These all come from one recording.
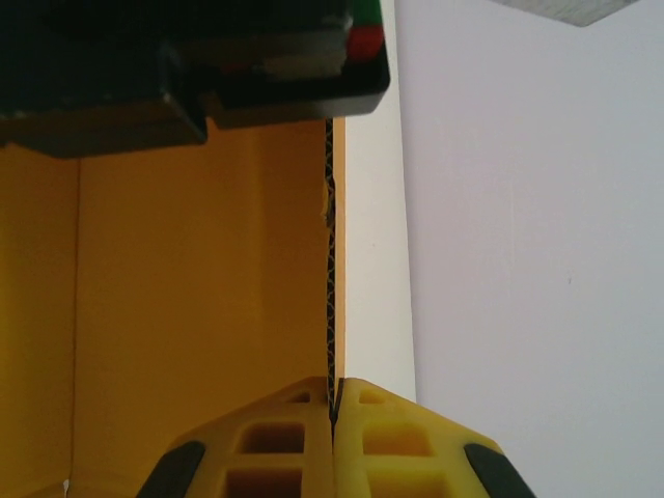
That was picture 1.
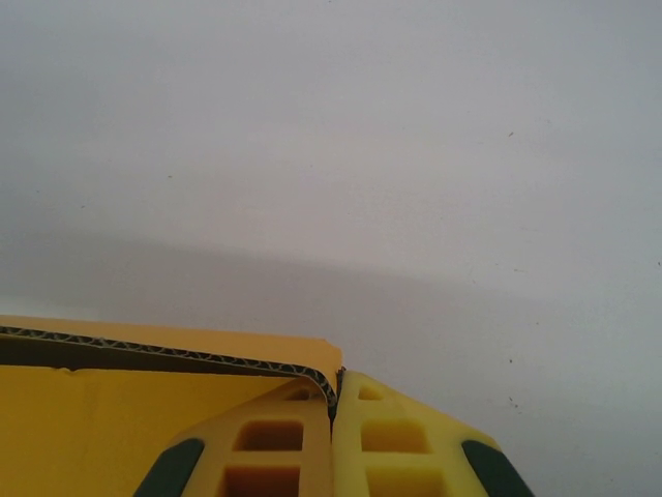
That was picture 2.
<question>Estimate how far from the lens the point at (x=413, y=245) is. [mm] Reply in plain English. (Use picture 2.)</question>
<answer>253 mm.</answer>
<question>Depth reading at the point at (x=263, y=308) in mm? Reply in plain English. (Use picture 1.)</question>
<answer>I'd say 133 mm.</answer>
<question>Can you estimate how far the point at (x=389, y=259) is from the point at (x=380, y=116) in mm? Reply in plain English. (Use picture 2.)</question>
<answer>About 127 mm.</answer>
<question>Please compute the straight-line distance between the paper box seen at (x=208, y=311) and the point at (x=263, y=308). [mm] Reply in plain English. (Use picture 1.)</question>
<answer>My estimate is 20 mm.</answer>
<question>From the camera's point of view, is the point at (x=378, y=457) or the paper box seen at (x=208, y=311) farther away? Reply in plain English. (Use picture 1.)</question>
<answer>The more distant is the paper box seen at (x=208, y=311).</answer>
